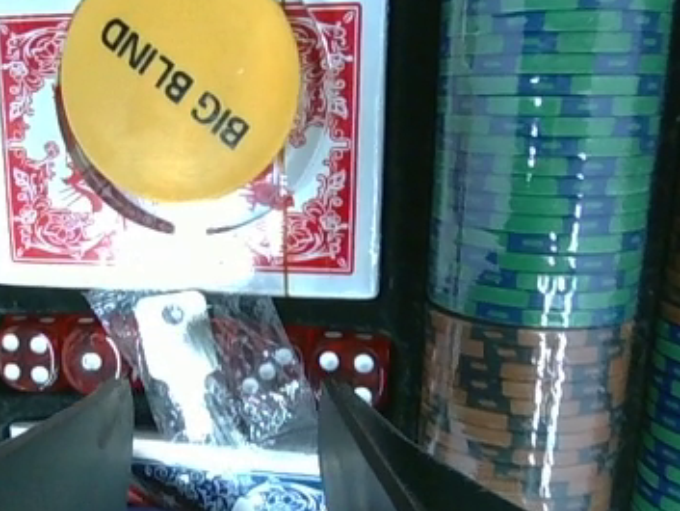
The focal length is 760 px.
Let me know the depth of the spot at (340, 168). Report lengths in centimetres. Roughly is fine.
Approx. 16 centimetres.

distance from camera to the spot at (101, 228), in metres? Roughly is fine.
Approx. 0.17 metres.

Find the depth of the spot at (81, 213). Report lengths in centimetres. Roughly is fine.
Approx. 17 centimetres.

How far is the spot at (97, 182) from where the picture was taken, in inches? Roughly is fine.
Approx. 6 inches.

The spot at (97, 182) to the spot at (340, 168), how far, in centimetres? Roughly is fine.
Approx. 5 centimetres.

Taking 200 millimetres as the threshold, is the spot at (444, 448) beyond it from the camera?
No.

